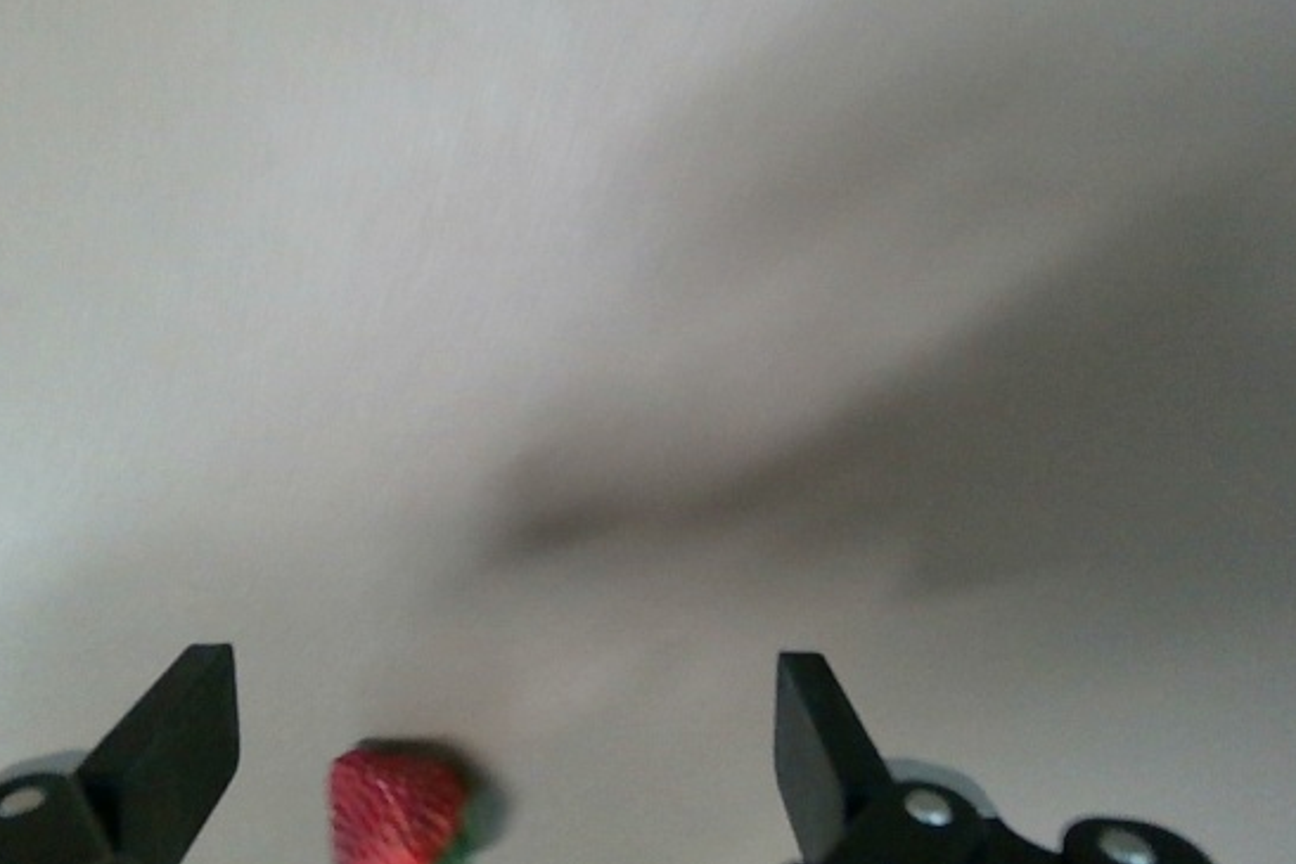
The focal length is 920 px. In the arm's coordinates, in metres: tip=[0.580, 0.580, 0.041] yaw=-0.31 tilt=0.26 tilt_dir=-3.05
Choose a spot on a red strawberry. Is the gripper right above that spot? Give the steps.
Red strawberry: pixel (396, 798)
Where the gripper would land: (570, 561)
Error right in the image ≈ -0.042 m
Error up in the image ≈ -0.063 m
Image right, in the arm's axes = (cos(yaw), sin(yaw)) = (cos(-0.31), sin(-0.31)) = (0.952, -0.305)
Image up, in the arm's axes = (-sin(yaw), cos(yaw)) = (0.305, 0.952)
Move = error right × image right + error up × image up = -0.042 × (0.952, -0.305) + (-0.063) × (0.305, 0.952) = (-0.059, -0.047) m
Goal = tip + move = (0.580, 0.580) + (-0.059, -0.047) = (0.521, 0.533) m
Distance to move = √((-0.059)² + (-0.047)²) = 0.075 m
Lined up (within 0.02 m)? 0.075 ≥ 0.02, so no
